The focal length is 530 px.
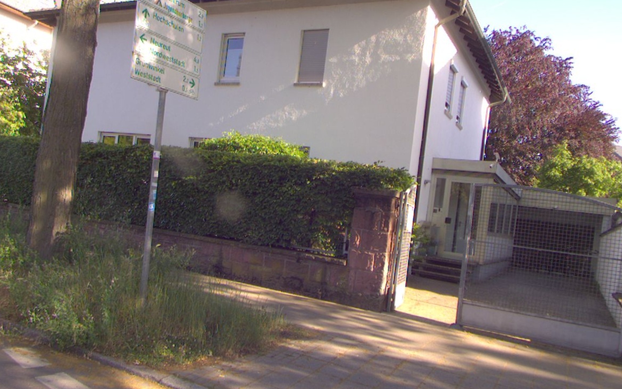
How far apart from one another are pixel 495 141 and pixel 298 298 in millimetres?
38988

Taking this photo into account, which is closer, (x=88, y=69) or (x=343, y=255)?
(x=88, y=69)

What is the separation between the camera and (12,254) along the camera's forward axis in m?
6.22

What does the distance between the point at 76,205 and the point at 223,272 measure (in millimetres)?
3131

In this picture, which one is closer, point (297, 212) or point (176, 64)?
point (176, 64)

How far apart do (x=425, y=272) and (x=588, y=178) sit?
20.7 metres

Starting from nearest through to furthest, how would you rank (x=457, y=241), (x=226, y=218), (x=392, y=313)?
(x=392, y=313), (x=226, y=218), (x=457, y=241)

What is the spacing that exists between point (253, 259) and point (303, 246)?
34.9 inches

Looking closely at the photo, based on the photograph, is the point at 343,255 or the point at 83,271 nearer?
the point at 83,271

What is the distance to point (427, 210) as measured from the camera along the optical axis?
14863 millimetres

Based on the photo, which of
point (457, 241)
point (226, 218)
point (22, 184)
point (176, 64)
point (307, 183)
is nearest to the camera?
point (176, 64)

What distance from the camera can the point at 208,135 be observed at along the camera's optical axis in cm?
1581

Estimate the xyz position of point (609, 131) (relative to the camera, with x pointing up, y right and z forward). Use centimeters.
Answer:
(508, 2500, 4539)

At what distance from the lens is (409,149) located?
1307 centimetres

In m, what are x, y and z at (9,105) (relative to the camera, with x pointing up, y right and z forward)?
(3.06, -10.79, 18.55)

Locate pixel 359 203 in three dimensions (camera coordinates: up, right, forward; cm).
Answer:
(-14, 74, 810)

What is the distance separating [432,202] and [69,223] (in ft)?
34.6

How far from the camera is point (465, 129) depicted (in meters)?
18.4

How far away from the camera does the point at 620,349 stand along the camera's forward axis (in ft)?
21.8

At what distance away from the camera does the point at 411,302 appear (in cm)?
925

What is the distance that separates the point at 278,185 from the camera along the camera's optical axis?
8677 mm

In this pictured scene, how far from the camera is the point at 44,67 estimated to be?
72.6 ft

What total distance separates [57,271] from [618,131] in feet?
164
